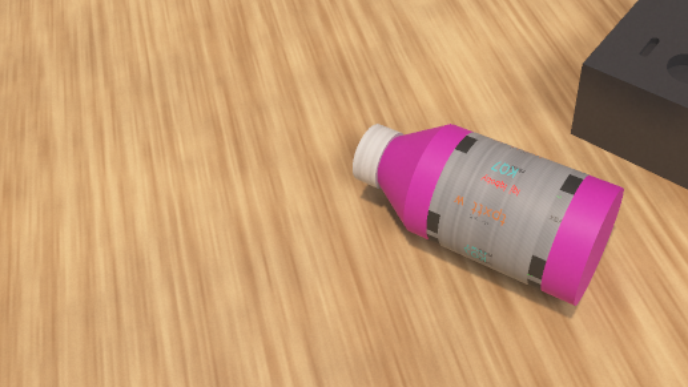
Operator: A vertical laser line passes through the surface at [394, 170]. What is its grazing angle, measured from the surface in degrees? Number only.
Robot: 37
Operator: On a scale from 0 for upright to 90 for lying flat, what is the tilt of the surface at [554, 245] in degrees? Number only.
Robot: 42
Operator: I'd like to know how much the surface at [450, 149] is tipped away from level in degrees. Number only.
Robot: 1
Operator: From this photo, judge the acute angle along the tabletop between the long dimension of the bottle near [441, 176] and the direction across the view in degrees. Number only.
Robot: 33
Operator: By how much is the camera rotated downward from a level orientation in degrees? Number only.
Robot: 52
